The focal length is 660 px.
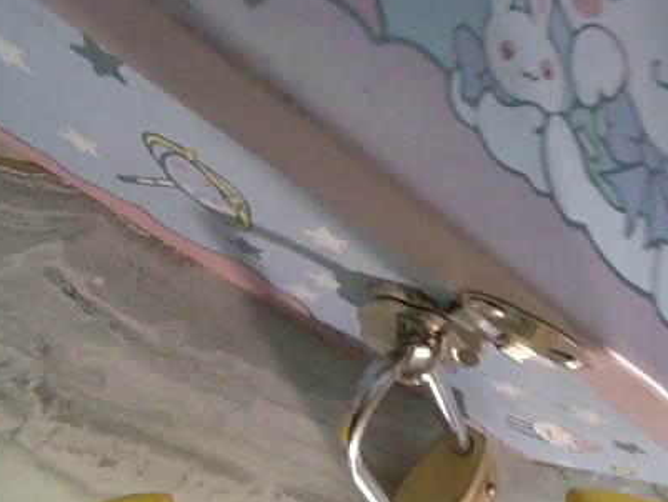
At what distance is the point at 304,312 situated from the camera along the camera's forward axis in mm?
130

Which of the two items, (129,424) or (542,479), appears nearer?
(129,424)

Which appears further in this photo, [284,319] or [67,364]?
[284,319]

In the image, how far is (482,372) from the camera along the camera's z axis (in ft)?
0.385

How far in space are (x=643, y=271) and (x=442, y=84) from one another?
0.124 feet

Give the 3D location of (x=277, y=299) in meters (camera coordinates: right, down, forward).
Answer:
(-0.011, 0.010, 0.130)

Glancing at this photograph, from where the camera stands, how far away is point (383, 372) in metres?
0.099

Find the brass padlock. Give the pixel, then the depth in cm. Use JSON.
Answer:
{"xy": [443, 494], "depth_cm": 12.8}

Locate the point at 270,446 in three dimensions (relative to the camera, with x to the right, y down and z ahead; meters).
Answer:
(-0.013, 0.040, 0.133)

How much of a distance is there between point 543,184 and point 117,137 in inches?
2.18

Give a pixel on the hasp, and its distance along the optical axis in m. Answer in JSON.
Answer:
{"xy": [468, 329], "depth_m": 0.092}

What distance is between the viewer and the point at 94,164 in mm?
102

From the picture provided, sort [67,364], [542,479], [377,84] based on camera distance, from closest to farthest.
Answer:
[377,84], [67,364], [542,479]

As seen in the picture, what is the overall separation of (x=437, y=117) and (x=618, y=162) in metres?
0.030

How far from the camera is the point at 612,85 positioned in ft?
0.271

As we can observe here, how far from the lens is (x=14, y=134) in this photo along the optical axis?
0.350 feet

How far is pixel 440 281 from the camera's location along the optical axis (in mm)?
83

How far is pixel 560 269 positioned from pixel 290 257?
44 millimetres

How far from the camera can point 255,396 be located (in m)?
0.132
